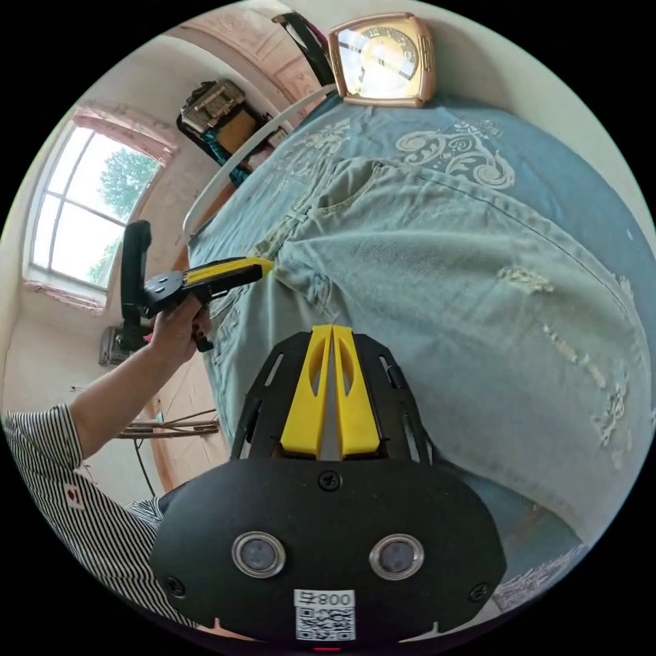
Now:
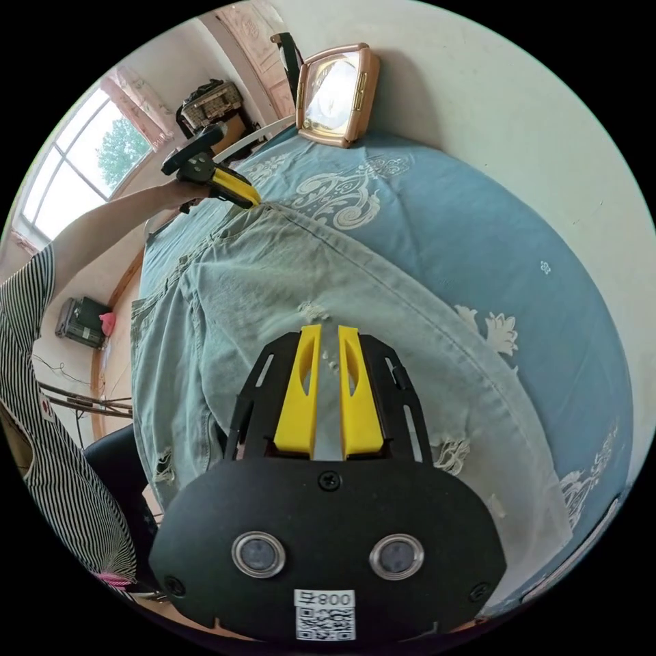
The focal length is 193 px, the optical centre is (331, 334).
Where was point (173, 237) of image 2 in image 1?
[225, 230]
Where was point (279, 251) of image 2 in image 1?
[432, 215]
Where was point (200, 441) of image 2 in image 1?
hidden
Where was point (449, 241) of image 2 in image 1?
[581, 209]
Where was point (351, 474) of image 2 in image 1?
on the gripper
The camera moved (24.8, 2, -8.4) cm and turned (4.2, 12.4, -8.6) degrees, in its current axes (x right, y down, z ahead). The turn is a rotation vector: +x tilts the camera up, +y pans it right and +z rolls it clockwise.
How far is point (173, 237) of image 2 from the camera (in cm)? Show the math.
Same point in image 1: (225, 230)
Lens distortion: too large to triangulate
Depth: about 62.4 cm
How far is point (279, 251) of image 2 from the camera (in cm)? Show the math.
Same point in image 1: (432, 215)
Lens distortion: too large to triangulate
Depth: about 39.2 cm
